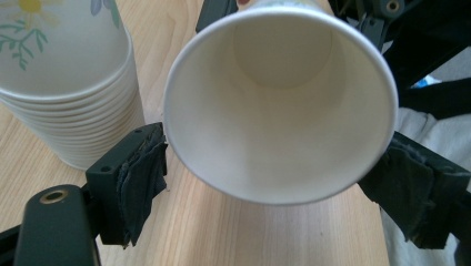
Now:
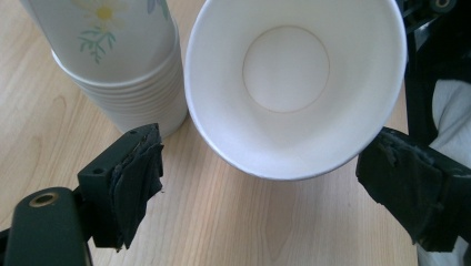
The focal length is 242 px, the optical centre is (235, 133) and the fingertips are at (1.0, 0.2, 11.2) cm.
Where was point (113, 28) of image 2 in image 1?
[43, 24]
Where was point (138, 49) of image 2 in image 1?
[79, 55]
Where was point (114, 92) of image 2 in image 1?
[50, 108]
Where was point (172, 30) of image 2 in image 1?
[125, 39]
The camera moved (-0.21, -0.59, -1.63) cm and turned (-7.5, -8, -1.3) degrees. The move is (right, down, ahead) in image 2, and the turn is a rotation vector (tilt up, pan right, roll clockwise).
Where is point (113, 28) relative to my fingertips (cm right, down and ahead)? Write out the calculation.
Same point in image 1: (43, 24)
Lens distortion: small
With the camera's turn undone = (43, 24) rotated by (7.5, 8, 1.3) degrees = (85, -8)
Disparity in y = -8 - 28 = -36 px
Pixels from centre = -8 - 133 = -141 px
Depth = (focal length * move down - pixels from centre * move ahead) / disparity = (242 * (-0.59) - (-141) * (-1.63)) / (-36) = (-142.78 - 229.83) / (-36) = -372.61 / (-36) = 10.4 cm
Right of the camera = (x - centre x) * depth / focal length = (113 - 235) * 10.4 / 242 = -5.2 cm
Down from the camera = (y - centre y) * depth / focal length = (28 - 133) * 10.4 / 242 = -4.5 cm
Offset = (right, down, depth) - fingertips = (-5.2, -4.5, 10.4) - (1.0, 0.2, 11.2) = (-6.2, -4.7, -0.8) cm
Would the fingertips close on that exact spot? no
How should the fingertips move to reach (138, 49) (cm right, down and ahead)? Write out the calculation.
Same point in image 1: (79, 55)
Lens distortion: small
With the camera's turn undone = (79, 55) rotated by (7.5, 8, 1.3) degrees = (119, 23)
Disparity in y = 23 - 49 = -26 px
Pixels from centre = 23 - 133 = -110 px
Depth = (focal length * move down - pixels from centre * move ahead) / disparity = (242 * (-0.59) - (-110) * (-1.63)) / (-26) = (-142.78 - 179.3) / (-26) = -322.08 / (-26) = 12.4 cm
Right of the camera = (x - centre x) * depth / focal length = (138 - 235) * 12.4 / 242 = -5.0 cm
Down from the camera = (y - centre y) * depth / focal length = (49 - 133) * 12.4 / 242 = -4.3 cm
Offset = (right, down, depth) - fingertips = (-5.0, -4.3, 12.4) - (1.0, 0.2, 11.2) = (-6.0, -4.5, 1.2) cm
Would the fingertips close on that exact spot? no
